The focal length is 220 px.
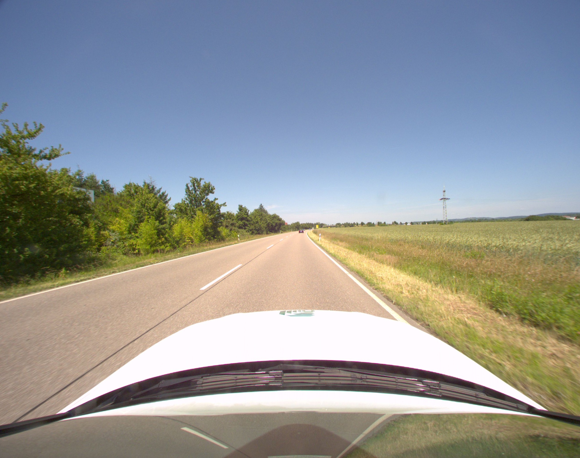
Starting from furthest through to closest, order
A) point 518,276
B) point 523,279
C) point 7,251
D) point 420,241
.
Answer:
point 420,241 > point 7,251 > point 523,279 > point 518,276

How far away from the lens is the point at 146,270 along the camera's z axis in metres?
8.45

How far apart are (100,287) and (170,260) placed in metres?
5.47

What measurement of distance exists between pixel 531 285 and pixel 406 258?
4.47m

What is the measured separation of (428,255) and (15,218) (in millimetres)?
16377

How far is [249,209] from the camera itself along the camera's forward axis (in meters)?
47.4

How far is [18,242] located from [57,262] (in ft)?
4.55

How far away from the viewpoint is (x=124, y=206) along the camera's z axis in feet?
62.9

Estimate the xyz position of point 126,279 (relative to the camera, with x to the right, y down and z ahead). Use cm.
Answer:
(-534, 162, 692)

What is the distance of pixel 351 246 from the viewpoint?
17.5m

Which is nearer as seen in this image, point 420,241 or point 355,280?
point 355,280

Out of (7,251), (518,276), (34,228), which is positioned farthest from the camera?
(34,228)

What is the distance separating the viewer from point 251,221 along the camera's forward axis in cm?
4678

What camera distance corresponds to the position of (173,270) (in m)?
8.31

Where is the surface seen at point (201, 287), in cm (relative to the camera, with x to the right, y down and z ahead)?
(-242, 155, 565)

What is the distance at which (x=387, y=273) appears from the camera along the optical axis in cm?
710

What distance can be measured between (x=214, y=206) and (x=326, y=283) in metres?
23.8

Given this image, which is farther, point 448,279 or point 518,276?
point 448,279

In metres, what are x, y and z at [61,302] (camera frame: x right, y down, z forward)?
(-5.05, 1.60, 4.72)

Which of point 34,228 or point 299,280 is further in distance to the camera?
point 34,228

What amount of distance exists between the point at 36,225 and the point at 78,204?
7.10 meters

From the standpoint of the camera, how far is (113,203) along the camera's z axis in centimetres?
1901

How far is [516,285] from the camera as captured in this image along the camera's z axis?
17.8 feet
